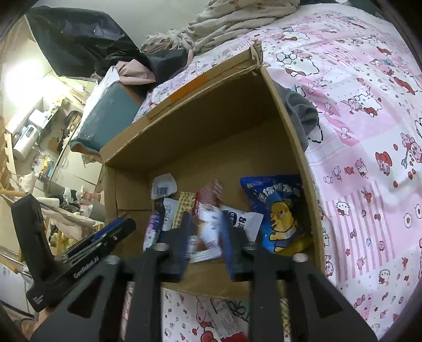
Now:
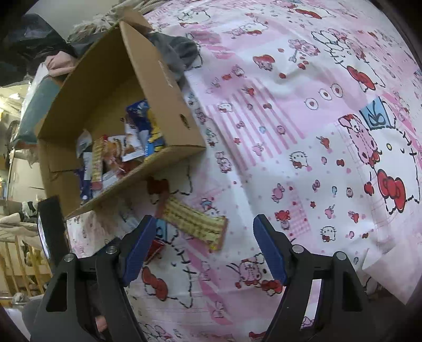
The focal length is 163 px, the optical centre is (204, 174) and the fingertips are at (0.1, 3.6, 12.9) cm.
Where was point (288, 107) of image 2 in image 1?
[391, 220]
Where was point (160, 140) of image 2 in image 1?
[284, 242]
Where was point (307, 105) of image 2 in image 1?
[405, 221]
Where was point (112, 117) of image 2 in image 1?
[210, 175]
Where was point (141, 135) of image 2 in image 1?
[254, 219]
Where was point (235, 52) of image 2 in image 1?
[358, 138]
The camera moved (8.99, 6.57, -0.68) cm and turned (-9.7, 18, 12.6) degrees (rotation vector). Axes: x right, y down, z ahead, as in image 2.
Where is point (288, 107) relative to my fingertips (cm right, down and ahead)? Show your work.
In image 1: (391, 220)
Lens distortion: too large to triangulate
Estimated depth ≈ 15.0 cm
Right of the camera ≈ 9.2 cm
Down from the camera ≈ -7.4 cm
Offset = (right, down, depth) - fingertips = (9.2, -7.4, 15.0) - (0.1, 3.6, 12.9) = (9.1, -11.0, 2.1) cm
Between the fingers? no
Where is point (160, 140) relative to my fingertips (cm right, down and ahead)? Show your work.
In image 1: (284, 242)
Lens distortion: too large to triangulate
Estimated depth ≈ 17.2 cm
Right of the camera ≈ -4.8 cm
Down from the camera ≈ -3.8 cm
Offset = (right, down, depth) - fingertips = (-4.8, -3.8, 17.2) - (0.1, 3.6, 12.9) = (-4.9, -7.4, 4.3) cm
Between the fingers? no
